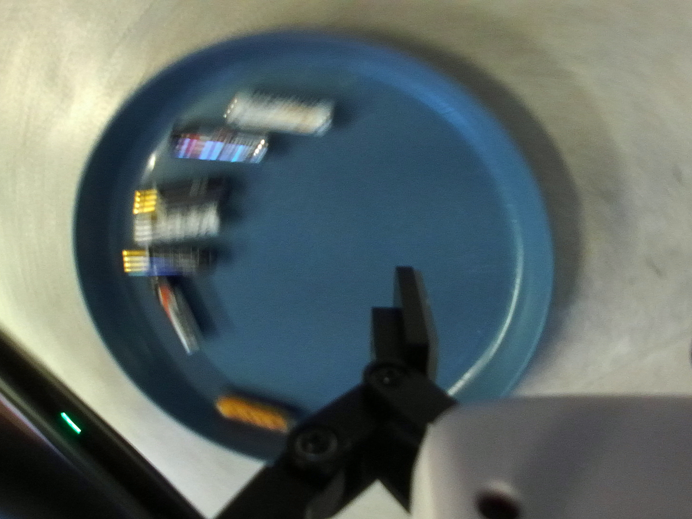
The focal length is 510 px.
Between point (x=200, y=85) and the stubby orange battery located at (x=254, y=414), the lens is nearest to point (x=200, y=85).
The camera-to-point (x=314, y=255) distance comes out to 11 inches.
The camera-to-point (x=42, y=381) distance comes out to 13 inches.
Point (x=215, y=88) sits 10 inches from the camera.
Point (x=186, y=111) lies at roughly 10 inches from the camera.
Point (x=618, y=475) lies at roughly 3 inches from the camera.
